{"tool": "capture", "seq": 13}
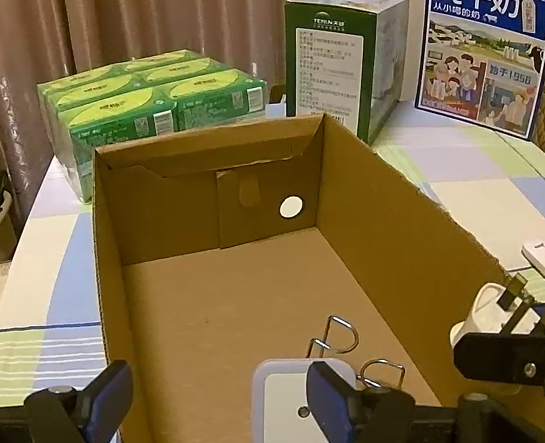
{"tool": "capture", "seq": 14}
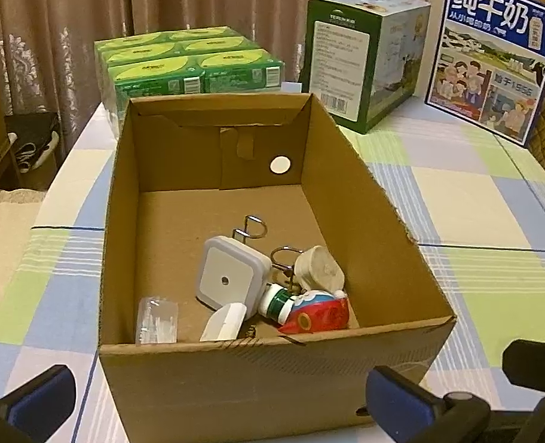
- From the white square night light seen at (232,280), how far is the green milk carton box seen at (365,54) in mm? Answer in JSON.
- {"result_mm": 432}
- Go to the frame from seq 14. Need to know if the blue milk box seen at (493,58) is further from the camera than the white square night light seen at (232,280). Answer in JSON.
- {"result": true}
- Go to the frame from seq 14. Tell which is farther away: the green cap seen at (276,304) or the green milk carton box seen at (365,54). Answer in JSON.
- {"result": "green milk carton box"}
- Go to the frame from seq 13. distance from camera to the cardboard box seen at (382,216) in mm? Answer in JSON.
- {"result_mm": 345}
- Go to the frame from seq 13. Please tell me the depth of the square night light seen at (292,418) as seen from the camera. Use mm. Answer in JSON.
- {"result_mm": 253}
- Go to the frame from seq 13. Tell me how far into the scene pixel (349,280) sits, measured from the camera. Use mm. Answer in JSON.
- {"result_mm": 408}
